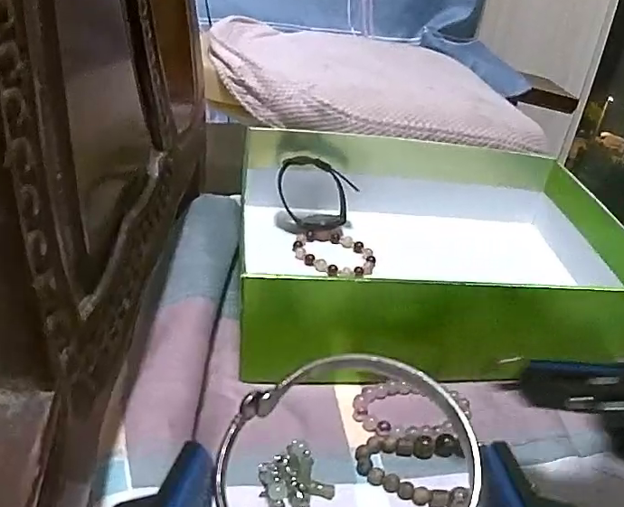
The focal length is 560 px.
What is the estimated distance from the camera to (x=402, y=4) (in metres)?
1.050

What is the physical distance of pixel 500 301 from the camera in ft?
0.937

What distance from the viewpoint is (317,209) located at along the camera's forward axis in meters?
0.465

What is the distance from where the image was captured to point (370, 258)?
16.17 inches

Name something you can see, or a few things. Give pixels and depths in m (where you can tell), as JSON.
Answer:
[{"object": "dark cord bracelet", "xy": [312, 192]}, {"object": "brown bead bracelet", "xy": [416, 468]}, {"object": "silver bangle", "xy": [348, 473]}, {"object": "red-and-pale beaded bracelet", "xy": [335, 258]}, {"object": "green box", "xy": [457, 323], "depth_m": 0.292}]

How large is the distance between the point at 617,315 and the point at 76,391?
299 millimetres

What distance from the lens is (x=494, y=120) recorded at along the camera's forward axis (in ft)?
1.761

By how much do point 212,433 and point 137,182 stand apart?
131 mm

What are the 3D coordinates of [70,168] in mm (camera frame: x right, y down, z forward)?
(-85, -31, 181)

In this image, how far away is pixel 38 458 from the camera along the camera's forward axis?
13.6 centimetres

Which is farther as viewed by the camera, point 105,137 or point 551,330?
point 551,330

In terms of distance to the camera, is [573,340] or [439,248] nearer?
[573,340]

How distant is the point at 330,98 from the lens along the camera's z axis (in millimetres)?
515

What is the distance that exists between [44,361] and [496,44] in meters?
1.238

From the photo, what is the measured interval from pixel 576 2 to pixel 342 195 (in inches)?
41.21

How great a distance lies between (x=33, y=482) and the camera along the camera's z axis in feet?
0.427

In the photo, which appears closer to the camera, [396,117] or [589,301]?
[589,301]

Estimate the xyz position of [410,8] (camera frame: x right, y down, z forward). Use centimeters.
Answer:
(19.5, -51.0, 105.6)
